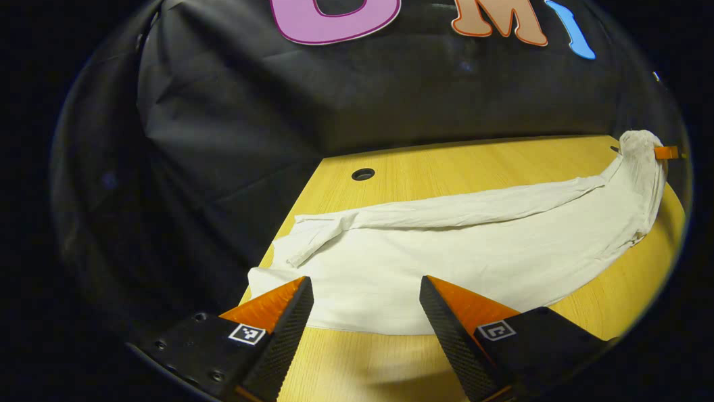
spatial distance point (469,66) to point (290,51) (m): 0.379
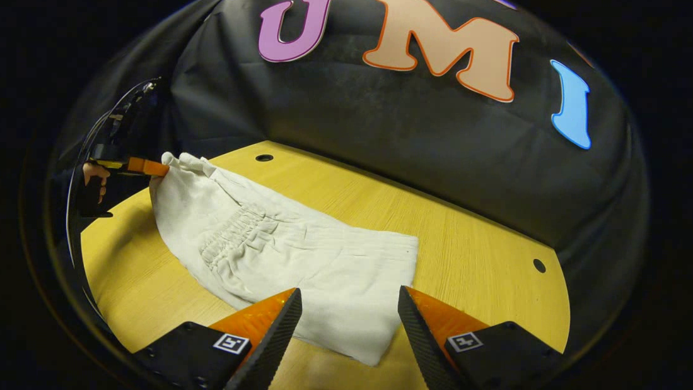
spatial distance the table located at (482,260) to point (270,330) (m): 0.338
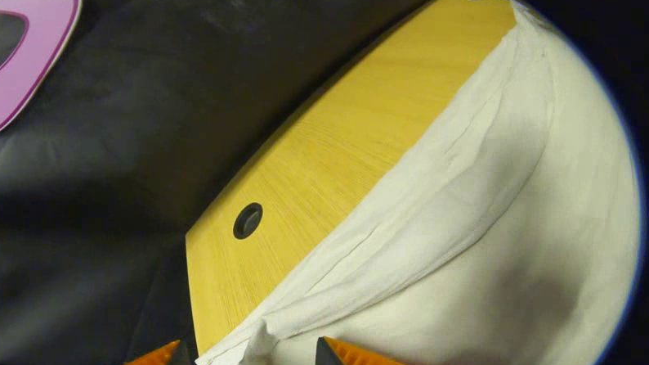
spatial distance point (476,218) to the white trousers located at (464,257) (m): 0.026
